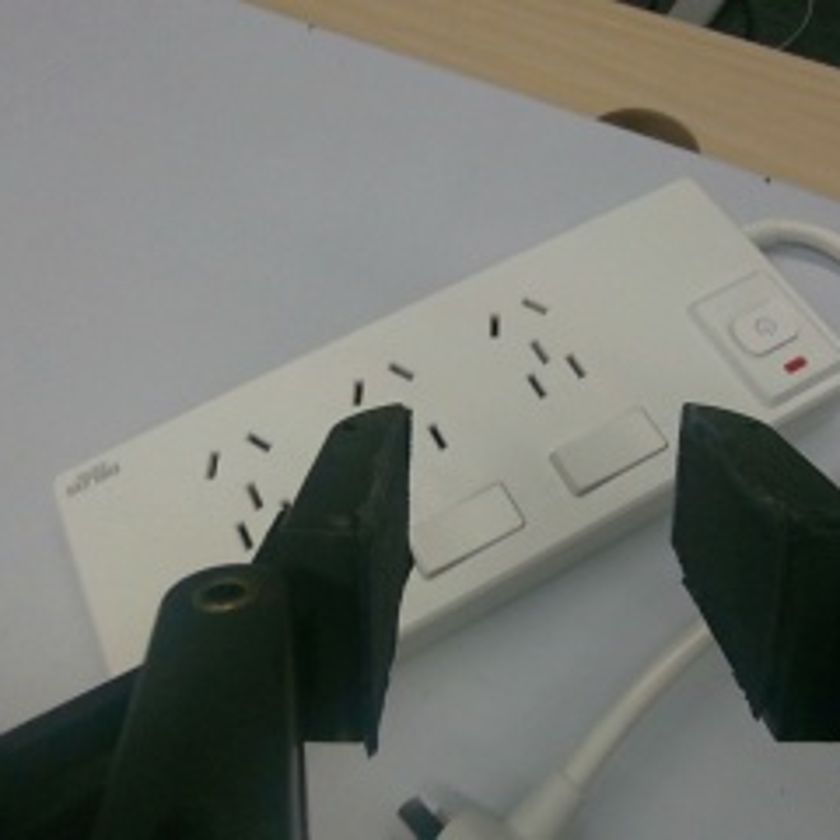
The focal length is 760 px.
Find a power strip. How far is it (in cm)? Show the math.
Location: (544, 362)
Endpoints: (389, 319), (520, 590)
Size in the image = √((520 - 389)² + (590 - 319)²) = 301 px
Physical size ≈ 8.8 cm
Depth = focal length · physical size / size in the image = 760 · 8.8 / 301 = 22.2 cm
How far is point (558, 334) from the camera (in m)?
0.222
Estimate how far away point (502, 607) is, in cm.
21.0
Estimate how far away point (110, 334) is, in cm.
25.8
